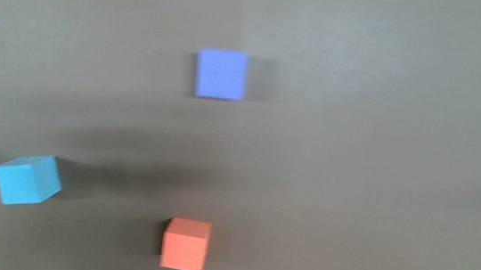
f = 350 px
To check whether a tray fits between them, you run a ruler from the orange block at (186,236) toward the blue block at (26,180). Which way in the picture does it point, left or right? -> left
From the camera's viewpoint, on which side of the blue block at (26,180) is the orange block at (186,236) located: right or left? -> right
